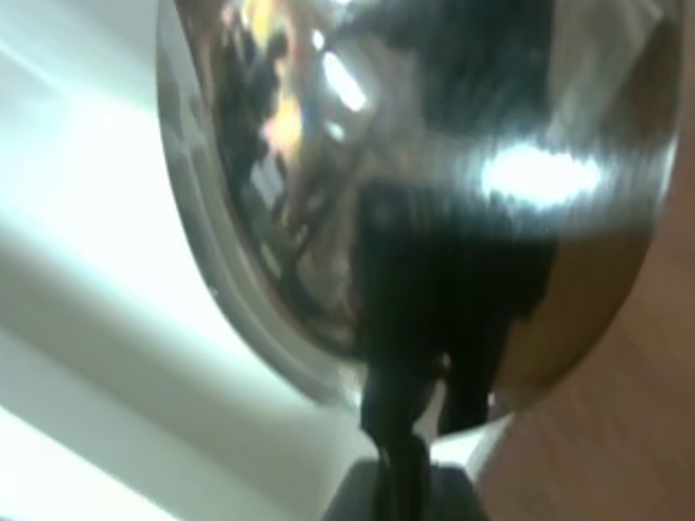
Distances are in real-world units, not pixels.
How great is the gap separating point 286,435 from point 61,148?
0.398ft

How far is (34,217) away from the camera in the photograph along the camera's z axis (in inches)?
9.48

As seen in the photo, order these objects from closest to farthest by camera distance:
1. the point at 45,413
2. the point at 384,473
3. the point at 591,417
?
the point at 384,473, the point at 45,413, the point at 591,417

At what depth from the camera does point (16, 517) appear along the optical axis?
22.7 centimetres

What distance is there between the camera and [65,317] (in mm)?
238

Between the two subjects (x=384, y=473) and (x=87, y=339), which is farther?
(x=87, y=339)

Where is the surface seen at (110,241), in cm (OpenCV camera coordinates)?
(-7.7, -0.7, 24.4)

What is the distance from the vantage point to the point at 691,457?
0.883 feet

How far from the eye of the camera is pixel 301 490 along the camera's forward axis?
242mm

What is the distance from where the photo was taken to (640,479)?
264 mm

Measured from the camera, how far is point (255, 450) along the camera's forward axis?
0.242m

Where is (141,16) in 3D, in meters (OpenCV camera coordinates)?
(-0.059, -0.070, 0.209)

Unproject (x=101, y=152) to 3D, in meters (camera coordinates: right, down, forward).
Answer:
(-0.082, -0.037, 0.248)

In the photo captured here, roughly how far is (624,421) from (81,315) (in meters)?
0.196

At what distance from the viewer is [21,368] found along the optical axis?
0.765 feet

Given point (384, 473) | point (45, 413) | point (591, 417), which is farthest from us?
point (591, 417)

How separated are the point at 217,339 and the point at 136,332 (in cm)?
2.5

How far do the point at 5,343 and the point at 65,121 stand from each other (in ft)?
0.246

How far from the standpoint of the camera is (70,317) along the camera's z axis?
238mm

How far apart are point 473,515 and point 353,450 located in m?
0.173

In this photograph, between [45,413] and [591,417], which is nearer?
[45,413]

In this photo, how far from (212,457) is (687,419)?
0.581 ft
